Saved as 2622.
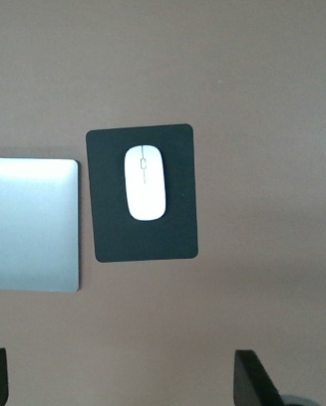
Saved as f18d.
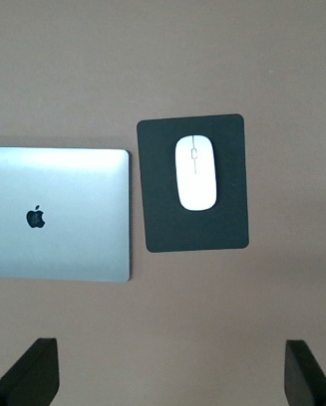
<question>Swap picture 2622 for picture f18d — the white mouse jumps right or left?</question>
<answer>right</answer>
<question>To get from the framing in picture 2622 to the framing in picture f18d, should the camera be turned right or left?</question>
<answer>left</answer>
